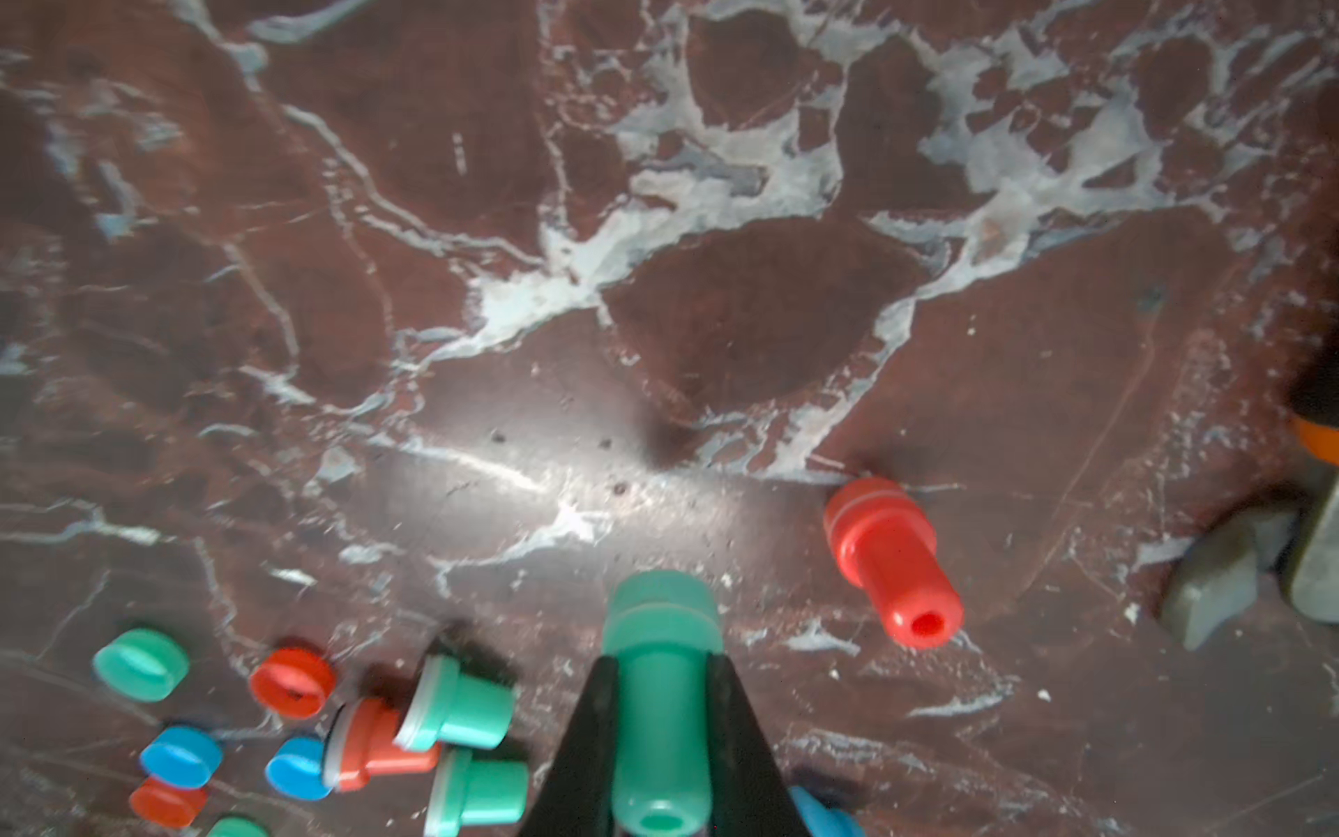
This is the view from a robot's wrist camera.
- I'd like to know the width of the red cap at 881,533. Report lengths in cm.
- 2.4cm
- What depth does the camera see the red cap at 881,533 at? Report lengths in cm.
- Roughly 12.2cm from the viewpoint.
